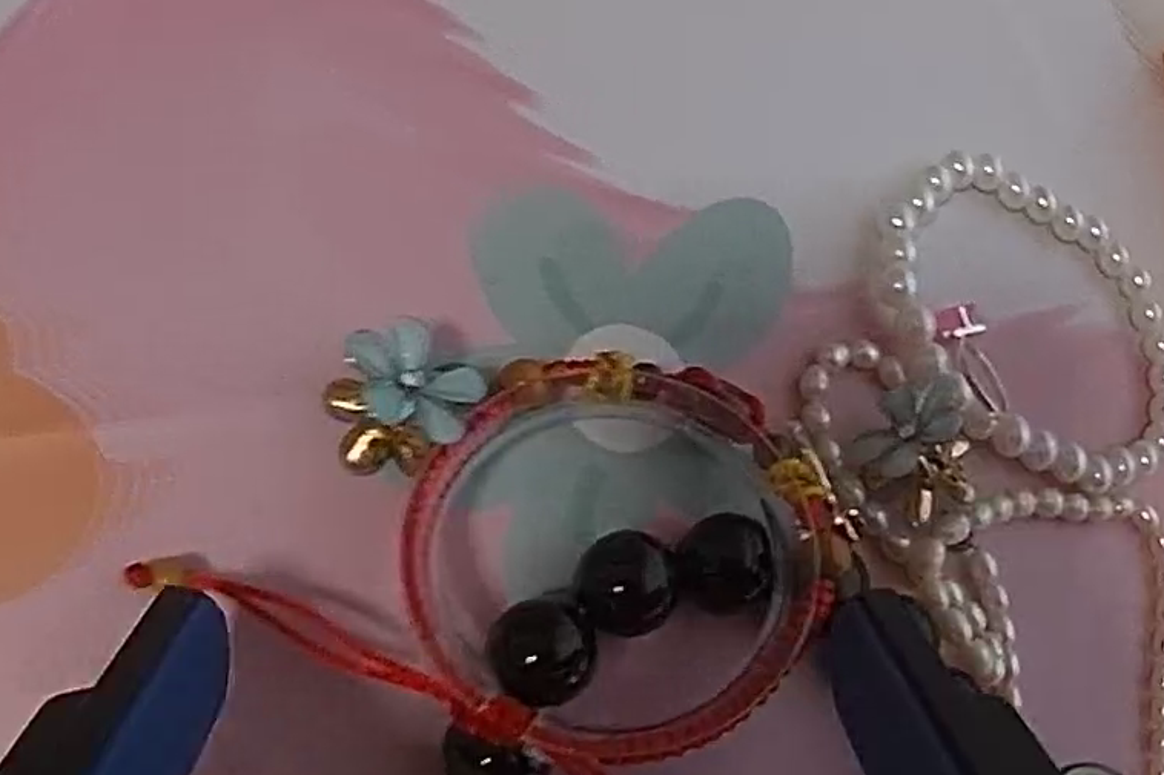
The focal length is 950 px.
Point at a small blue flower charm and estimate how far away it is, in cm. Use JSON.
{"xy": [424, 396], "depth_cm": 14.3}
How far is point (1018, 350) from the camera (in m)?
0.17
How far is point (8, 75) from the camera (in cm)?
15.2
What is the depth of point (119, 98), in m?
0.15
